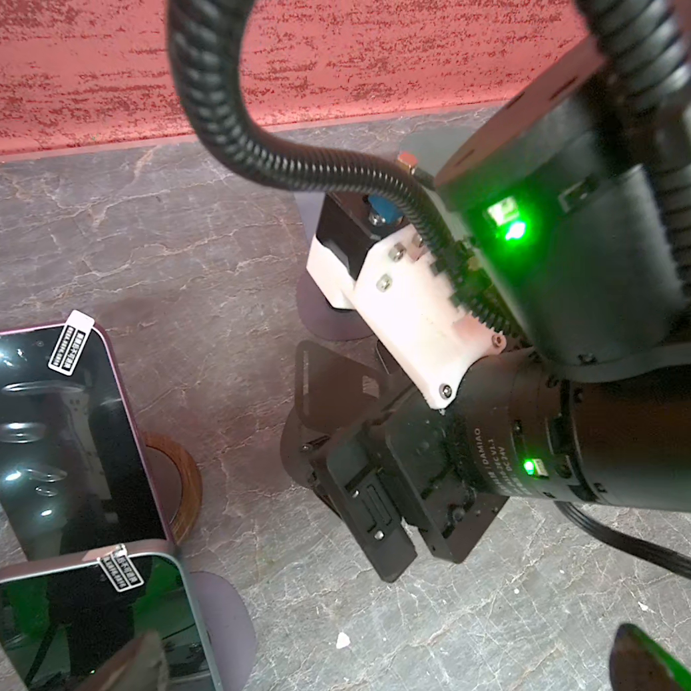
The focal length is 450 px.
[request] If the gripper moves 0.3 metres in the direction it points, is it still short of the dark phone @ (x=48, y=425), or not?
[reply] No
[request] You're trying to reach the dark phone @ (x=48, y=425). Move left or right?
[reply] Left
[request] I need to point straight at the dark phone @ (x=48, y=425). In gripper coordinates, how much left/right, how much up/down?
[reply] 0.169 metres to the left; 0.027 metres down
